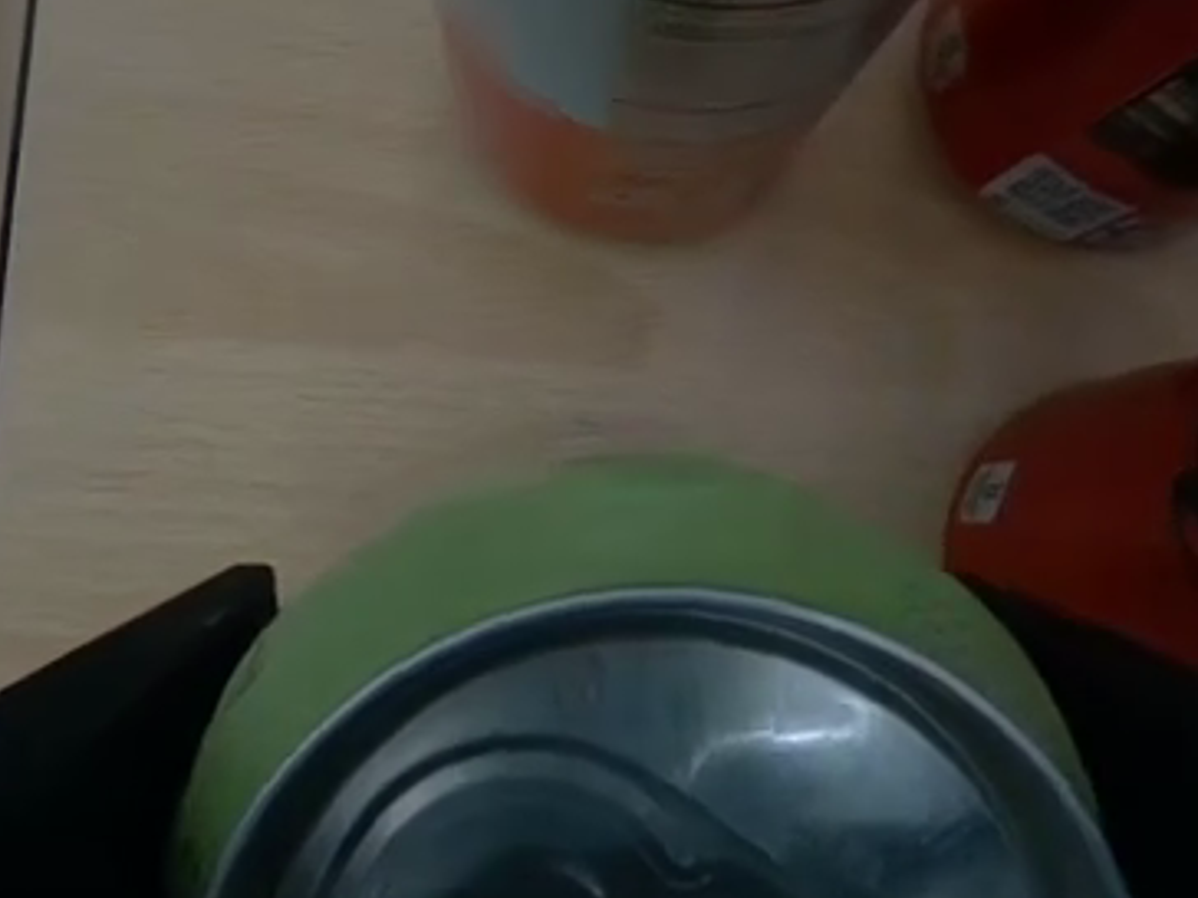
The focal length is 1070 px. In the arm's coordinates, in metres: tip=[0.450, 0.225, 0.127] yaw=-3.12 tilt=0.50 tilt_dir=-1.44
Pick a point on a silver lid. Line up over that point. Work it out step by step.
Silver lid: pixel (656, 804)
Spot straight below the gripper: (612, 623)
Offset right in the image ≈ 0.002 m
Offset up in the image ≈ -0.010 m
Image right, in the arm's axes = (cos(yaw), sin(yaw)) = (cos(-3.12), sin(-3.12)) = (-1.000, -0.022)
Image up, in the arm's axes = (-sin(yaw), cos(yaw)) = (0.022, -1.000)
Move = offset right · image right + offset up · image up = 0.002 · (-1.000, -0.022) + (-0.010) · (0.022, -1.000) = (-0.002, 0.010) m
New position = tip + move = (0.450, 0.225) + (-0.002, 0.010) = (0.448, 0.235) m
Distance to move = √((-0.002)² + 0.010²) = 0.010 m
Lined up before the move (within 0.02 m)? 0.010 < 0.02, so yes
